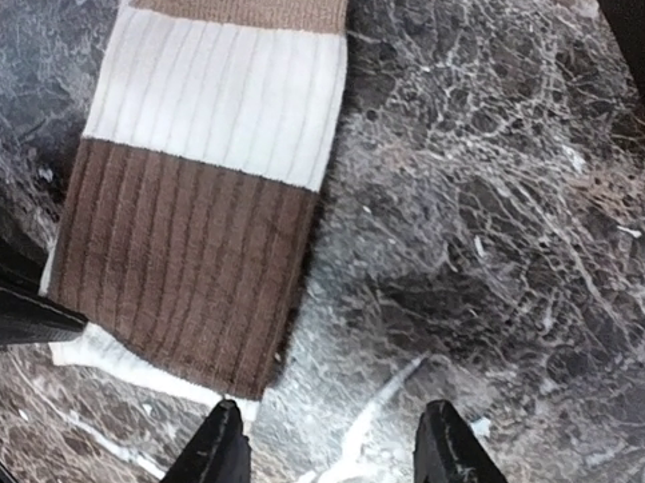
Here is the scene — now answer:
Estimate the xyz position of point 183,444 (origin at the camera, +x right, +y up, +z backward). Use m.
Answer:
(-0.050, -0.073, -0.148)

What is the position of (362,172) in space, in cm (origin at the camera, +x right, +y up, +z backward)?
(1.2, 2.0, -13.2)

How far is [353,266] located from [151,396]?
86mm

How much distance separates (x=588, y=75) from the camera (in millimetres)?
119

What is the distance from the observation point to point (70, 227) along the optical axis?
13.7 centimetres

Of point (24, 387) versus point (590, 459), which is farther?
point (24, 387)

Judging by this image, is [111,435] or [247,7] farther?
[111,435]

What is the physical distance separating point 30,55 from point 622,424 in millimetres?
261

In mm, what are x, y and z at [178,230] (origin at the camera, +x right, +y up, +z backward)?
(-44, 4, -135)

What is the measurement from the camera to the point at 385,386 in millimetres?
135

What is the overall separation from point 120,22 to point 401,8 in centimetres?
9.4

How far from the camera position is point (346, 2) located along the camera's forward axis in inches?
4.99

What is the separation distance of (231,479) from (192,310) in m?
0.077

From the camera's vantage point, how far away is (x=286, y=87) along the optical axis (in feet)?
0.426

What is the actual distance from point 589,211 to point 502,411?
0.222 ft

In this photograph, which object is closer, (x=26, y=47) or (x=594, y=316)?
(x=594, y=316)

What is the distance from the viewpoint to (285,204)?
133mm

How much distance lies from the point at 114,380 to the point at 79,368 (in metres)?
0.017

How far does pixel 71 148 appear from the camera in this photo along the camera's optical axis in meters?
0.149

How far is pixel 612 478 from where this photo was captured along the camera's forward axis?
0.124 m

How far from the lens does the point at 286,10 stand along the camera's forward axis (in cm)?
12.8
